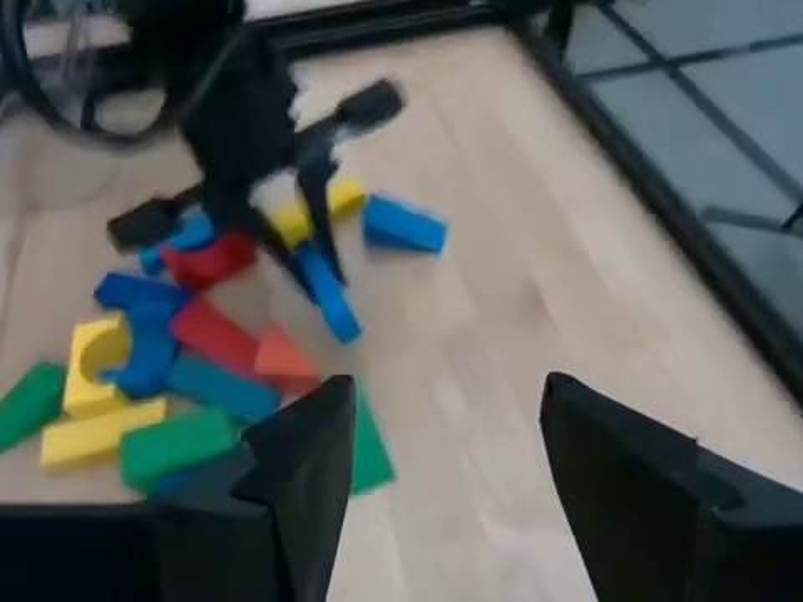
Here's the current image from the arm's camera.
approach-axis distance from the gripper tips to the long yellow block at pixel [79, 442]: 169 millimetres.
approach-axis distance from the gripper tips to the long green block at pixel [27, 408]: 188 millimetres.
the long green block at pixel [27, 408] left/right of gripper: Left.
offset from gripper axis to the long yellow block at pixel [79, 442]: Left 202 millimetres and down 130 millimetres.
